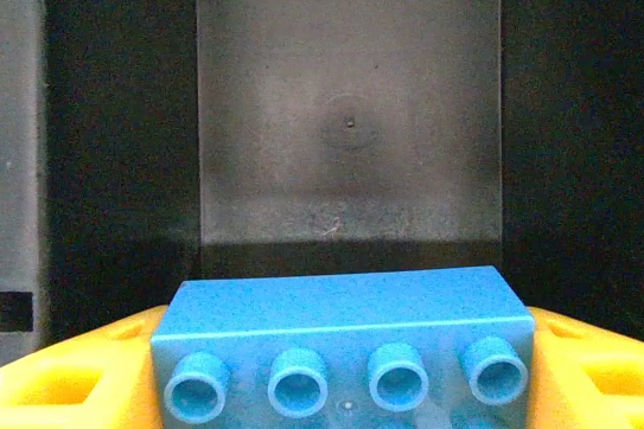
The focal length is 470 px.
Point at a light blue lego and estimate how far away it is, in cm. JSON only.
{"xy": [388, 359], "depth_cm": 7.6}
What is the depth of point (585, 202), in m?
0.100
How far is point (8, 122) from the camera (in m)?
0.076
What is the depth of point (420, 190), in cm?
15.0
